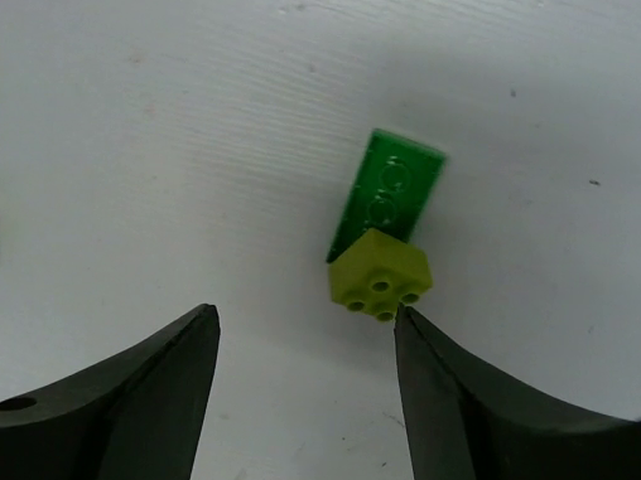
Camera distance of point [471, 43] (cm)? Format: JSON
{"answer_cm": 19.2}
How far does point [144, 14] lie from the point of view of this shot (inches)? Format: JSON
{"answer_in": 8.2}
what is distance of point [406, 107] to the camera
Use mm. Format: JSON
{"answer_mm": 206}
